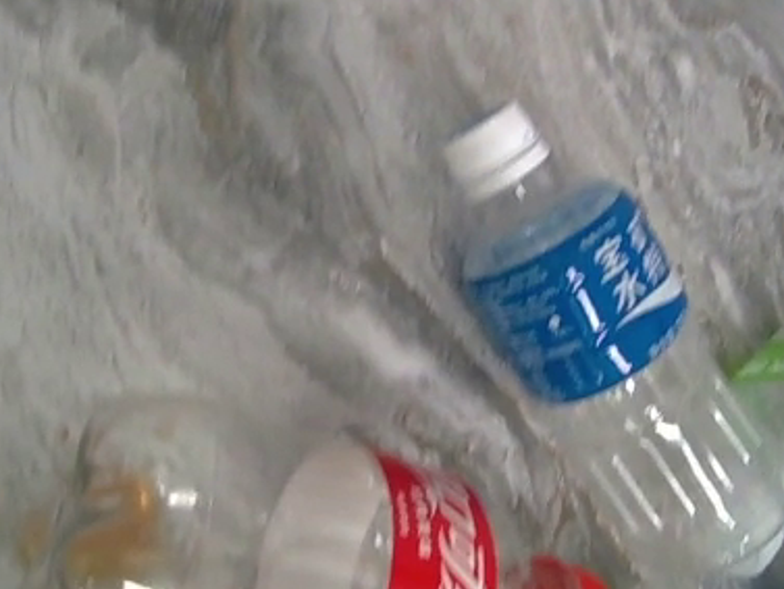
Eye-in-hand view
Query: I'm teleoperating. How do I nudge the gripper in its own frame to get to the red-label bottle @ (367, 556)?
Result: Go 0.4 centimeters left, 7.8 centimeters down and 5.5 centimeters forward.
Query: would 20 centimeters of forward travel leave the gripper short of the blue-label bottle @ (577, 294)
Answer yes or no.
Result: No.
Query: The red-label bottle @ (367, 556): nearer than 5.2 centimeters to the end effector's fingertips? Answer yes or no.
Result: No.
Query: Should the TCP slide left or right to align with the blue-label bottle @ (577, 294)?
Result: For the blue-label bottle @ (577, 294), it's right.
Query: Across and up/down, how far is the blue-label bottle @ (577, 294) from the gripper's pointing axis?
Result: Shift 5.7 centimeters right and 6.3 centimeters down.
